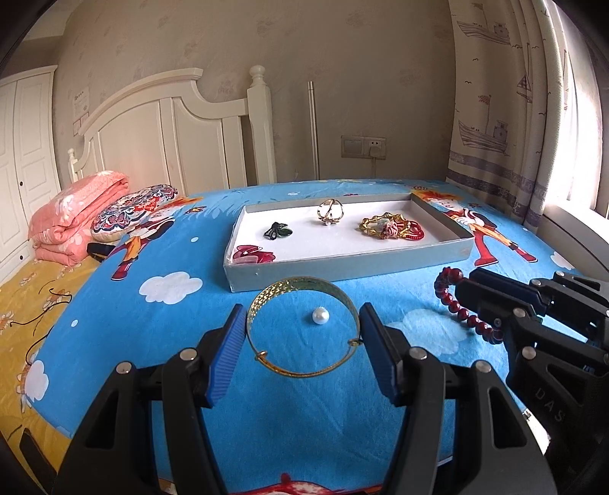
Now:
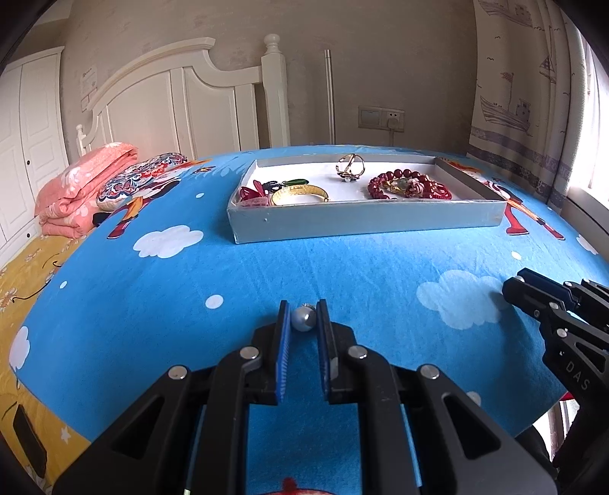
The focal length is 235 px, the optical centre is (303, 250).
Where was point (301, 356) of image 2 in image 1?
[290, 386]
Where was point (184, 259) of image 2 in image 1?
[188, 305]
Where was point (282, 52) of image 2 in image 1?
[267, 84]
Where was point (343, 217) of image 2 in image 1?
[321, 269]
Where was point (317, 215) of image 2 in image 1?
[300, 268]
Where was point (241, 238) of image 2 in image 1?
[236, 288]
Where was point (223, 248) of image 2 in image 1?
[221, 296]
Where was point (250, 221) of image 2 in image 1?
[243, 275]
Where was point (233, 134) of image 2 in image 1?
[221, 165]
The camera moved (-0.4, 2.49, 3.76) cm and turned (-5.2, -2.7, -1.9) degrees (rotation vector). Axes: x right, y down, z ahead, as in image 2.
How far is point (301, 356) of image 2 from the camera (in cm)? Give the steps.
Same point in image 1: (290, 386)
Lens distortion: too large to triangulate
Depth ≈ 11.3 cm
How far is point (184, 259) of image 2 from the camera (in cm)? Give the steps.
Same point in image 1: (188, 305)
Lens distortion: too large to triangulate
Depth ≈ 18.8 cm
